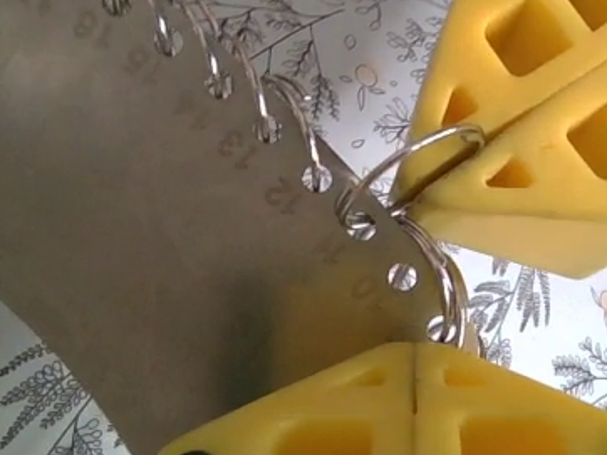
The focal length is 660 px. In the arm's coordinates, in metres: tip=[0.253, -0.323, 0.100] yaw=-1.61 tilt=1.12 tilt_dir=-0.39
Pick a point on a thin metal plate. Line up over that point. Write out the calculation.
Thin metal plate: pixel (66, 160)
Going straight down, the gripper lands at: (204, 438)
Offset right in the picture ≈ -0.048 m
Offset up in the picture ≈ 0.036 m
Picture right, in the arm's axes = (cos(yaw), sin(yaw)) = (cos(-1.61), sin(-1.61)) = (-0.039, -0.999)
Picture up, in the arm's axes = (-sin(yaw), cos(yaw)) = (0.999, -0.039)
Move = offset right * picture right + offset up * picture up = -0.048 * (-0.039, -0.999) + 0.036 * (0.999, -0.039) = (0.038, 0.047) m
New position = tip + move = (0.253, -0.323) + (0.038, 0.047) = (0.291, -0.276) m
Length of the move = sqrt(0.038^2 + 0.047^2) = 0.060 m
Lined up before the move (within 0.02 m)? 0.060 >= 0.02, so no
